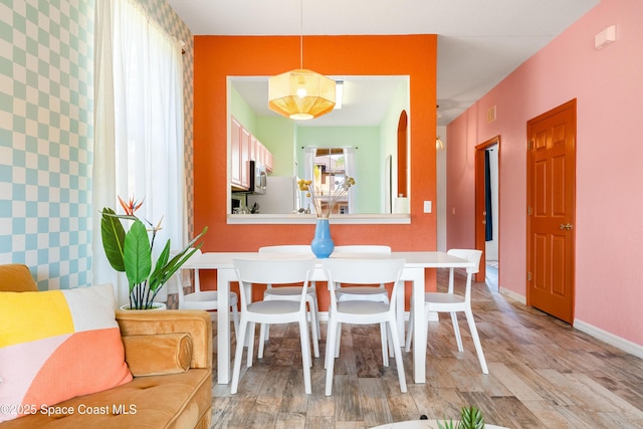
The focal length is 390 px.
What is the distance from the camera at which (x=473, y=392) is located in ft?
7.32

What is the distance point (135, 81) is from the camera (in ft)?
8.65

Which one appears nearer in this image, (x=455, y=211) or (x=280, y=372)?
(x=280, y=372)

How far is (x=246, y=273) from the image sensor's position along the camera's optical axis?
2.22 metres

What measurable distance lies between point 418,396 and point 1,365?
74.5 inches

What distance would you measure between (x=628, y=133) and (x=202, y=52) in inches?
147

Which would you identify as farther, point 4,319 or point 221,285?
point 221,285

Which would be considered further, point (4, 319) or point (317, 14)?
point (317, 14)

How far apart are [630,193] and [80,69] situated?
3762 millimetres

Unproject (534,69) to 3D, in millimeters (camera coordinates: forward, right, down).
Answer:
(4285, 2339, -1585)

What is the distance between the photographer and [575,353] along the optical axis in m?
2.88

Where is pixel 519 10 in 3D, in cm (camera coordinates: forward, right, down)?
(339, 172, -177)

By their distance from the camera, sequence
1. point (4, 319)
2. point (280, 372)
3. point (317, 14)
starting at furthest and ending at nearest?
point (317, 14)
point (280, 372)
point (4, 319)

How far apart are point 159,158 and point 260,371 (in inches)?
68.1

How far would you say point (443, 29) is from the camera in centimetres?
373

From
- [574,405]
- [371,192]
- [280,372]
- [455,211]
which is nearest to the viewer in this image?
[574,405]

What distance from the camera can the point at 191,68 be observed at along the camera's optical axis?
3828 millimetres

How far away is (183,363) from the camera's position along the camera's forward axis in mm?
1511

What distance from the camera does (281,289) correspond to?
299 centimetres

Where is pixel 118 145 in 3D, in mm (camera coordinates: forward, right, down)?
(2373, -1234, -421)

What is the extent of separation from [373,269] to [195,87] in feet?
9.09

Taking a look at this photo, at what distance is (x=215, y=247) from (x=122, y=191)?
156 centimetres

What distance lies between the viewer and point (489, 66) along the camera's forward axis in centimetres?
464
